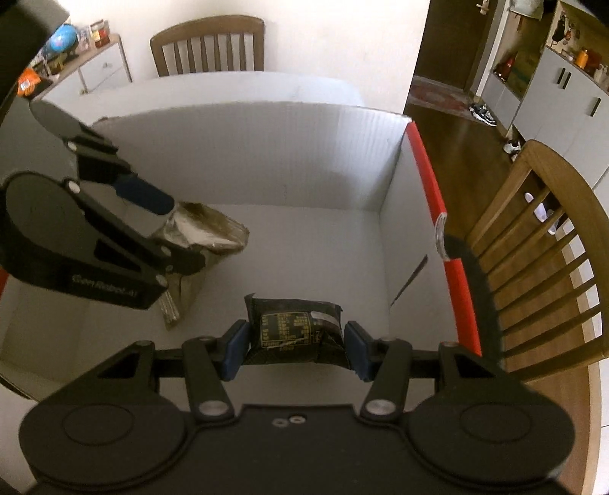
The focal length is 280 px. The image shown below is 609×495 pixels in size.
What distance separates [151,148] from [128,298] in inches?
6.44

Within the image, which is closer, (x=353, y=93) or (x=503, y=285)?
(x=353, y=93)

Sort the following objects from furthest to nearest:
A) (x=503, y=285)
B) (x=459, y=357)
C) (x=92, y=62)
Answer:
(x=92, y=62), (x=503, y=285), (x=459, y=357)

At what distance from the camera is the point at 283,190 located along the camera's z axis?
25.6cm

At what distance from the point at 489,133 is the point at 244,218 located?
2.438 meters

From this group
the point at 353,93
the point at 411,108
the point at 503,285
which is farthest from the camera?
the point at 411,108

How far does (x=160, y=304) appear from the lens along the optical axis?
20.6 cm

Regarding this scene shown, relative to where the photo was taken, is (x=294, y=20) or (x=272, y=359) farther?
(x=294, y=20)

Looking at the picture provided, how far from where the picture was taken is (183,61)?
2.905 ft

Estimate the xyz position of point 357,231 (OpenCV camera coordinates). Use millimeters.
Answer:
(55, -26, 258)

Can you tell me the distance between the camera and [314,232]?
25.7 centimetres

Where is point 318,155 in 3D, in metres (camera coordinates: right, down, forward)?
(0.017, -0.086, 0.223)

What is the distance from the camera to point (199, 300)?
0.220m

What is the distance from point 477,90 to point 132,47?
2783mm

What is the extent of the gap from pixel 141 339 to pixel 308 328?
145 millimetres

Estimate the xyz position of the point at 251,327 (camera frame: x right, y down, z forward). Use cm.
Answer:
(-2.3, 3.4, 14.0)

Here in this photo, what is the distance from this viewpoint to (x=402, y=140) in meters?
0.195

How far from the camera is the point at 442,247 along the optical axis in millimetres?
138

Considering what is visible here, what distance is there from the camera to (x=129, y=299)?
0.107 meters

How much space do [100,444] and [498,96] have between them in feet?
9.403

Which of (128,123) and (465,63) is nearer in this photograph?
(128,123)

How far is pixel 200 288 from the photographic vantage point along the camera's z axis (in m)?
0.223
